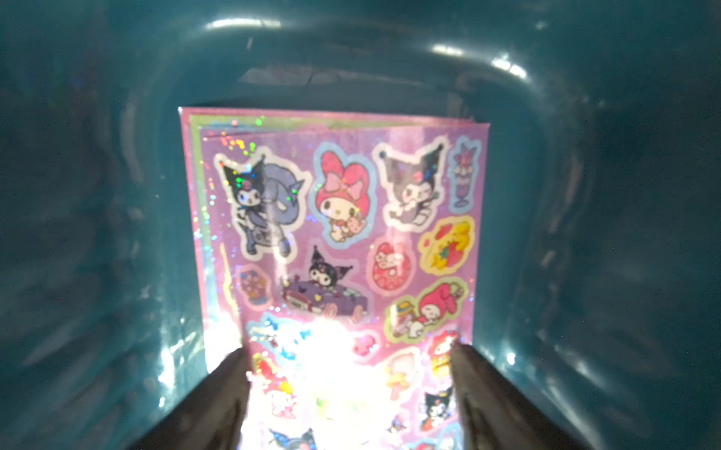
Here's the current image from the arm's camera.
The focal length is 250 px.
How far back from the lens is the purple sticker sheet at <336, 222>, in centimetres?
7.4

Determine the lateral and vertical displacement of the end effector required to align it with the purple sticker sheet at <336, 222> in the gripper frame. Give it in centimetres. Positive means right and up.
-0.5, +5.3

